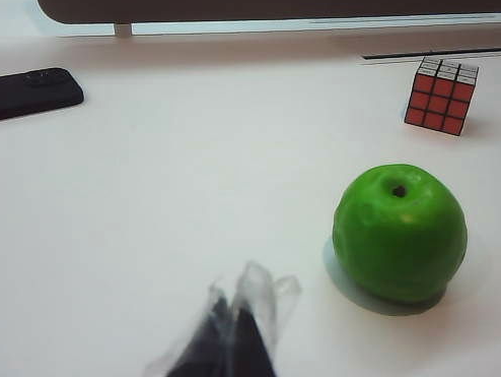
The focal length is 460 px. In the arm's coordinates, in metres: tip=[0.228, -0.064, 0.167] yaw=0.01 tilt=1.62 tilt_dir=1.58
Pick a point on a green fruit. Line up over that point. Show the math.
Green fruit: pixel (401, 230)
Spot straight below the gripper: below the picture
Offset right in the picture ≈ 0.080 m
Offset up in the picture ≈ 0.137 m
Picture right, in the arm's axes = (cos(yaw), sin(yaw)) = (cos(0.01), sin(0.01)) = (1.000, 0.010)
Picture up, in the arm's axes = (-sin(yaw), cos(yaw)) = (-0.010, 1.000)
Move = offset right × picture right + offset up × picture up = 0.080 × (1.000, 0.010) + 0.137 × (-0.010, 1.000) = (0.079, 0.138) m
Goal = tip + move = (0.228, -0.064) + (0.079, 0.138) = (0.307, 0.074) m
Length of the move = √(0.079² + 0.138²) = 0.159 m
Lined up already (within 0.02 m)? 0.159 ≥ 0.02, so no
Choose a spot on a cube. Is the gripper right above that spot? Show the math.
Cube: pixel (443, 82)
Spot straight below the gripper: below the picture
Offset right in the picture ≈ 0.177 m
Offset up in the picture ≈ 0.365 m
Picture right, in the arm's axes = (cos(yaw), sin(yaw)) = (cos(0.01), sin(0.01)) = (1.000, 0.010)
Picture up, in the arm's axes = (-sin(yaw), cos(yaw)) = (-0.010, 1.000)
Move = offset right × picture right + offset up × picture up = 0.177 × (1.000, 0.010) + 0.365 × (-0.010, 1.000) = (0.173, 0.367) m
Goal = tip + move = (0.228, -0.064) + (0.173, 0.367) = (0.401, 0.303) m
Length of the move = √(0.173² + 0.367²) = 0.406 m
Lined up (within 0.02 m)? 0.406 ≥ 0.02, so no
